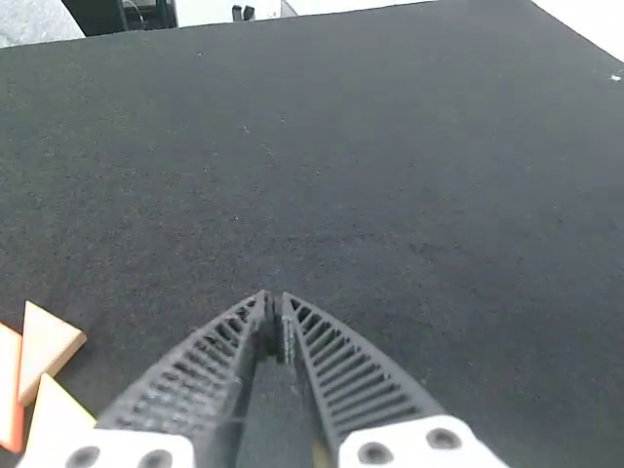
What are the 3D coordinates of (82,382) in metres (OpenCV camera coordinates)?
(-0.092, 0.064, 0.183)

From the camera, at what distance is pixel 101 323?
19.9 cm

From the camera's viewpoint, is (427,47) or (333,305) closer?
(333,305)

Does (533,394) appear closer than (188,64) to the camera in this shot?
Yes

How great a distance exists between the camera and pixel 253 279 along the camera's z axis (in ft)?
0.70

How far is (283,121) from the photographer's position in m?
0.28

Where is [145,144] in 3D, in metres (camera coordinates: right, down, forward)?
(-0.097, -0.050, 0.270)

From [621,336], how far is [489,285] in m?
0.06

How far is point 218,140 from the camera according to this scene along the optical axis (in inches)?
10.69

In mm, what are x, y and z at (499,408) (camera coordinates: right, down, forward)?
(77, 72, 177)

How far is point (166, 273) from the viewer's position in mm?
214

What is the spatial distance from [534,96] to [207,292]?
0.25 metres

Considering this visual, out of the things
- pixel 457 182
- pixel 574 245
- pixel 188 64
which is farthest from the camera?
pixel 188 64

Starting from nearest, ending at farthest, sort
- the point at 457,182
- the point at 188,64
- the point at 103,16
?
the point at 457,182 < the point at 188,64 < the point at 103,16

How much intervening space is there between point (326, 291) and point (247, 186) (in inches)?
3.11

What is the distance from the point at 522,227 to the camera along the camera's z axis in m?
0.23

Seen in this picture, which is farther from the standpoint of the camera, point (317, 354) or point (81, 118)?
point (81, 118)

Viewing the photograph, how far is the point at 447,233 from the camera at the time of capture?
0.23 m

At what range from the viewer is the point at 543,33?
0.34m

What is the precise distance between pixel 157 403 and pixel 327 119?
0.23 meters

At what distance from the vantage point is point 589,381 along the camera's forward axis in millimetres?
183

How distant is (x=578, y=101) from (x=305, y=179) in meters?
0.19

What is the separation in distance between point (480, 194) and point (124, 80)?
0.805 ft
